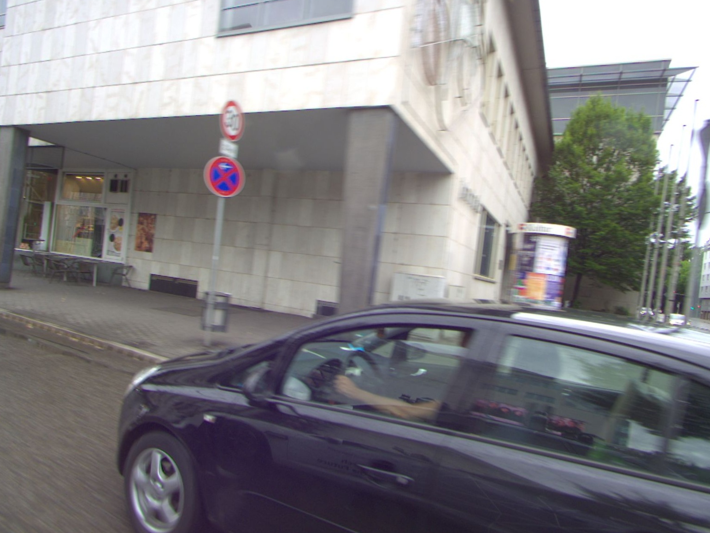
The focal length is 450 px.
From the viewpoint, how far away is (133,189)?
589 inches

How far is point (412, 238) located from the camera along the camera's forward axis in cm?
1076

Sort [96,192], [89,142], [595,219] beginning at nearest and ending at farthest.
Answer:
[89,142] < [96,192] < [595,219]

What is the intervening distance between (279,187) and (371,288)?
253 inches

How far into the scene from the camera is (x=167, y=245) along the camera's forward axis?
14.2 metres

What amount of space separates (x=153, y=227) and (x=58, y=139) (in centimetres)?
352

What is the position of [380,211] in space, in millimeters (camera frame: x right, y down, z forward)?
(394, -797, 6962)

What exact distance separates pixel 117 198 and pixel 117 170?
928 mm

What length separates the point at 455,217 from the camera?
10858mm

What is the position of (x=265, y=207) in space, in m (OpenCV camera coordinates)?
(-2.43, -1.53, 12.41)

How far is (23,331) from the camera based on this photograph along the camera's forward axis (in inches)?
297

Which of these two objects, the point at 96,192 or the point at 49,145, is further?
the point at 96,192

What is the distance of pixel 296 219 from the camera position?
12.2 meters

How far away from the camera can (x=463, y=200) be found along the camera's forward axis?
11.4 m

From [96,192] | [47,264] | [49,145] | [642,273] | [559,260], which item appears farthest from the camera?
[642,273]

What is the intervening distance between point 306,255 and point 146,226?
6.03 metres

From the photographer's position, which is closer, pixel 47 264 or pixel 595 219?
pixel 47 264

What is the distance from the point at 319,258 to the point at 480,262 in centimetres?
558

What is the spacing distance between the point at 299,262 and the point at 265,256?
1.02 m

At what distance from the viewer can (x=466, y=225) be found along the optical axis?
12.0 meters

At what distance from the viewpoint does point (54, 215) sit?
16.7 m

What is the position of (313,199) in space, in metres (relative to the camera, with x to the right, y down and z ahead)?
(-1.10, -1.68, 11.99)
